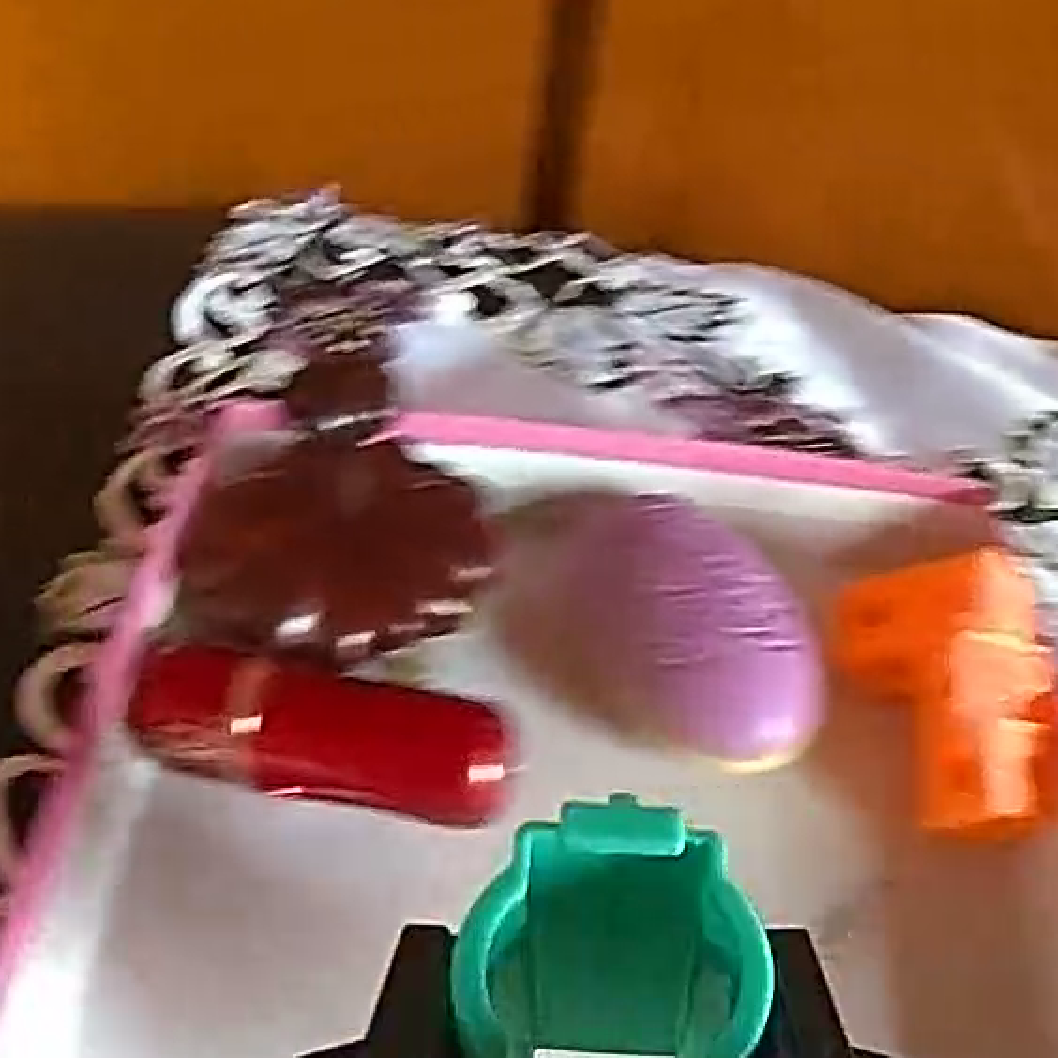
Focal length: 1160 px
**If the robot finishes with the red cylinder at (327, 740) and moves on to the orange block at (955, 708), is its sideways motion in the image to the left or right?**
right

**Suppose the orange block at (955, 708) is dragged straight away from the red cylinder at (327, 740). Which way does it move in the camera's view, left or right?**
right

